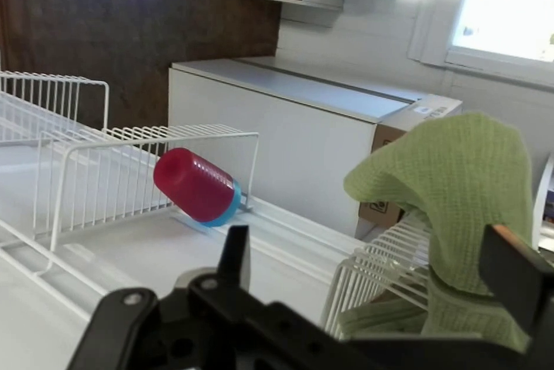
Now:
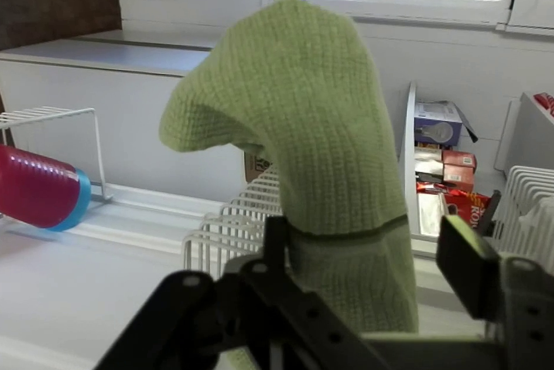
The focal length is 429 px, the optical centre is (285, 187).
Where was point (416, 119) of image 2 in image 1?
[550, 193]
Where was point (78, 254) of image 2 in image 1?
hidden
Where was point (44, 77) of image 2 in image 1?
[205, 90]
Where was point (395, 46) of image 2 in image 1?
[540, 113]
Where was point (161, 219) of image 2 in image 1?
[289, 236]
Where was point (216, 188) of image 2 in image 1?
[328, 216]
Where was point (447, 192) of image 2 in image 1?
out of view
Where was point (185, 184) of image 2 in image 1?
[300, 206]
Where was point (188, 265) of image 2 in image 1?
[331, 284]
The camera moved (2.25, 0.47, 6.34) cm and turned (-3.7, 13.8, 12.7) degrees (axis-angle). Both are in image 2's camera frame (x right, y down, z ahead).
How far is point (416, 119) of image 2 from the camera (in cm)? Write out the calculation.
In image 1: (550, 193)
Lens distortion: small
Corrected for the turn = (550, 193) rotated by (3.7, -13.8, -12.7) degrees = (418, 124)
Shift in y = 124 − 119 = 5 px, too small to triangulate
Depth ≈ 117.7 cm
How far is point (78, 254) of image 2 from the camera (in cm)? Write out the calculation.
In image 1: hidden, so can't triangulate
Depth ≈ 41.8 cm
